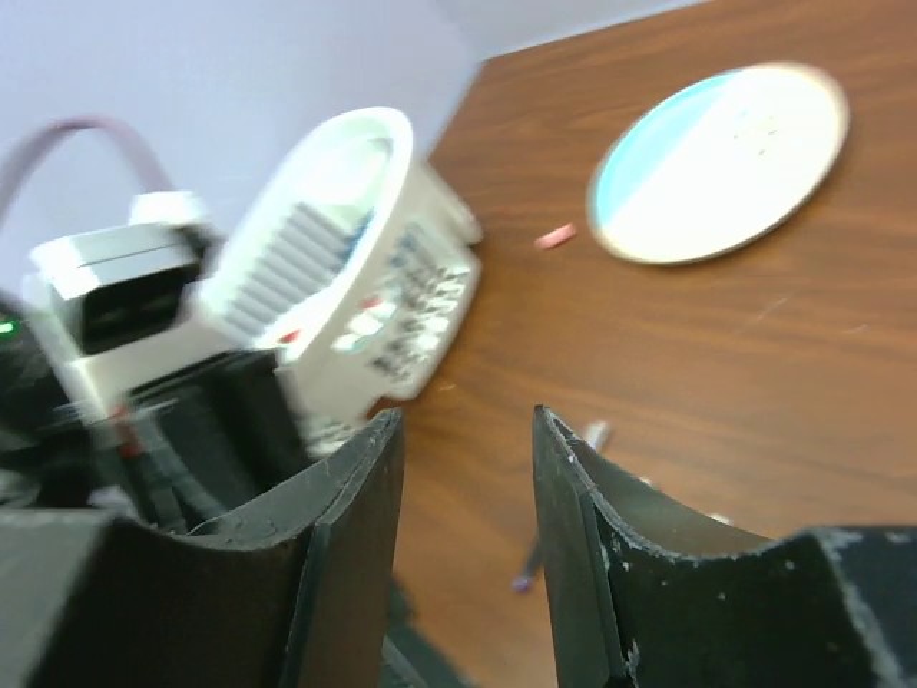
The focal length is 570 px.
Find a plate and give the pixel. [717, 165]
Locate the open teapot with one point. I can't tell, because I don't see any open teapot.
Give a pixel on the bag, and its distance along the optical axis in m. I don't see any bag in this image.
